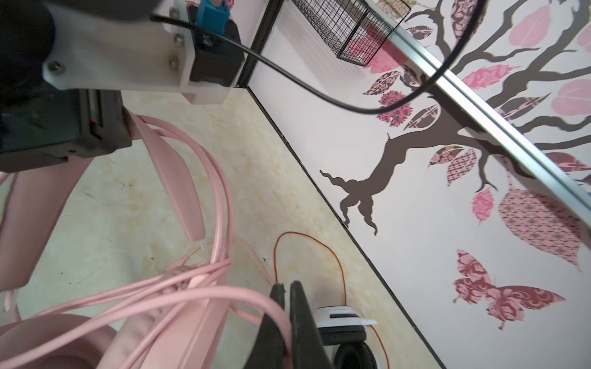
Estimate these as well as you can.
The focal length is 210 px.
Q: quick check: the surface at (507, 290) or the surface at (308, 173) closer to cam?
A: the surface at (507, 290)
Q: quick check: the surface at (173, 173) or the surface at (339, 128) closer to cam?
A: the surface at (173, 173)
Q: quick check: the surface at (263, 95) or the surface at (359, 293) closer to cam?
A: the surface at (359, 293)
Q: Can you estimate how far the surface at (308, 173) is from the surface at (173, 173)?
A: 23.7 inches
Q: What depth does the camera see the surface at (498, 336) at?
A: 19.5 inches
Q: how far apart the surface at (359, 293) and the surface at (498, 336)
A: 13.0 inches
